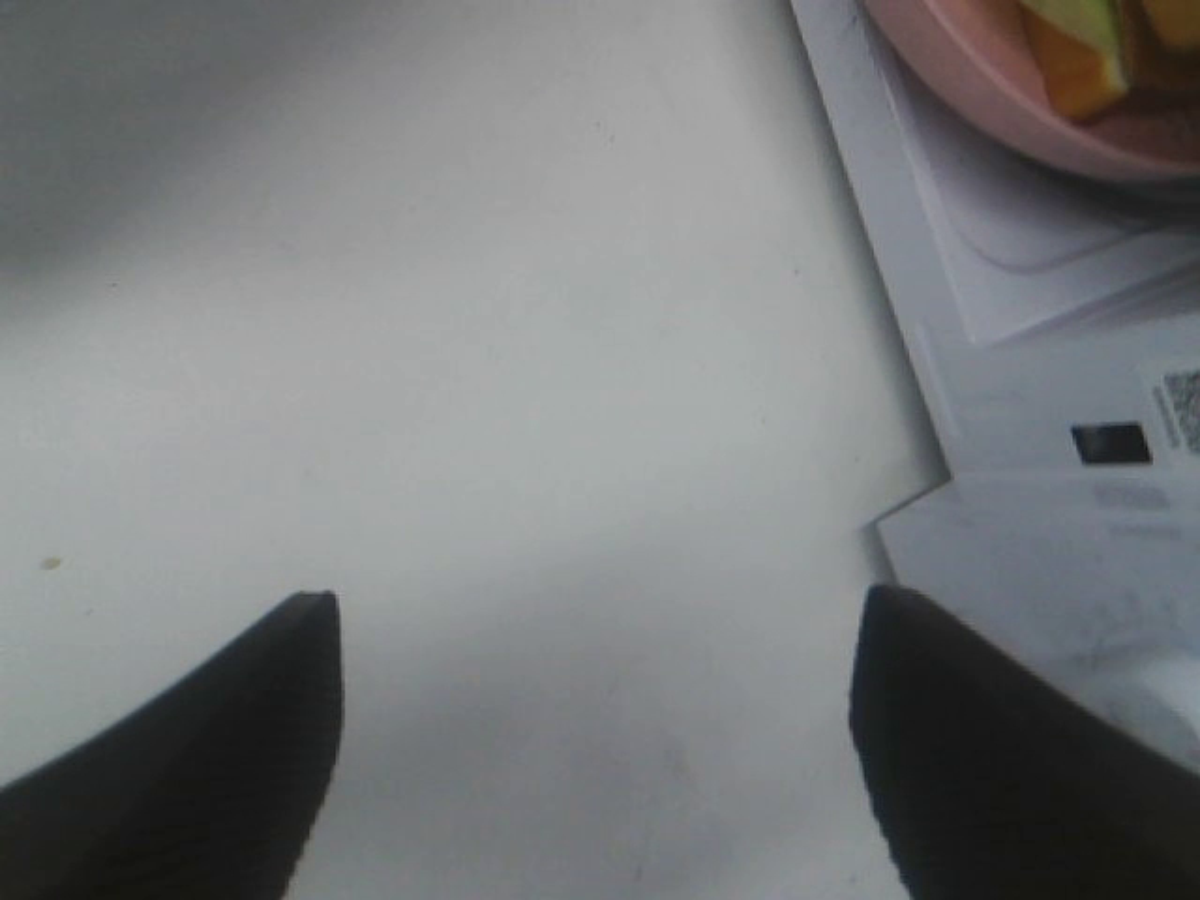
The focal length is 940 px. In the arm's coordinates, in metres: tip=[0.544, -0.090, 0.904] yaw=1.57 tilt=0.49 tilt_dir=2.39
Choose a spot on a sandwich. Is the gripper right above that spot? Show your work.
Sandwich: at (1077, 57)
Spot straight below the gripper: (393, 516)
Gap right in the image: about 0.195 m
Gap up in the image: about 0.138 m
Image right, in the arm's axes = (cos(yaw), sin(yaw)) = (cos(1.57), sin(1.57)) = (0.001, 1.000)
Image up, in the arm's axes = (-sin(yaw), cos(yaw)) = (-1.000, 0.001)
Move = gap right * image right + gap up * image up = 0.195 * (0.001, 1.000) + 0.138 * (-1.000, 0.001) = (-0.138, 0.195) m
Target = tip + move = (0.544, -0.090) + (-0.138, 0.195) = (0.406, 0.105) m
Length of the move = sqrt((-0.138)^2 + 0.195^2) = 0.239 m
Lined up (within 0.02 m)? 0.239 >= 0.02, so no
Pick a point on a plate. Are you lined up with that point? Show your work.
Plate: at (1015, 94)
Spot straight below the gripper: (393, 516)
Gap right in the image: about 0.150 m
Gap up in the image: about 0.115 m
Image right, in the arm's axes = (cos(yaw), sin(yaw)) = (cos(1.57), sin(1.57)) = (0.001, 1.000)
Image up, in the arm's axes = (-sin(yaw), cos(yaw)) = (-1.000, 0.001)
Move = gap right * image right + gap up * image up = 0.150 * (0.001, 1.000) + 0.115 * (-1.000, 0.001) = (-0.115, 0.150) m
Target = tip + move = (0.544, -0.090) + (-0.115, 0.150) = (0.429, 0.060) m
Length of the move = sqrt((-0.115)^2 + 0.150^2) = 0.189 m
Lined up (within 0.02 m)? 0.189 >= 0.02, so no
